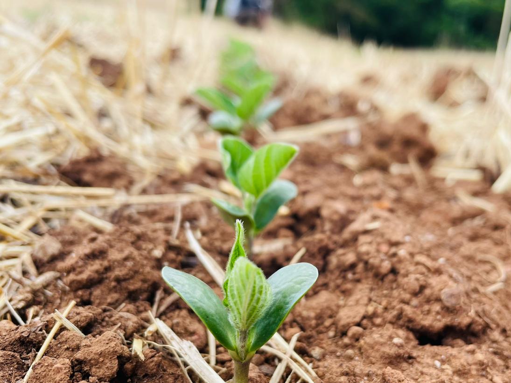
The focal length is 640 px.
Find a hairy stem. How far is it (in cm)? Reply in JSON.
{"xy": [242, 379], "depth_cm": 20.6}
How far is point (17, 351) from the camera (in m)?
0.204
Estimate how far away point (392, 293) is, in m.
0.249
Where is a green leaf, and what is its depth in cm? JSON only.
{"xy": [282, 300], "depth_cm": 20.2}
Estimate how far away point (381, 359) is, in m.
0.223
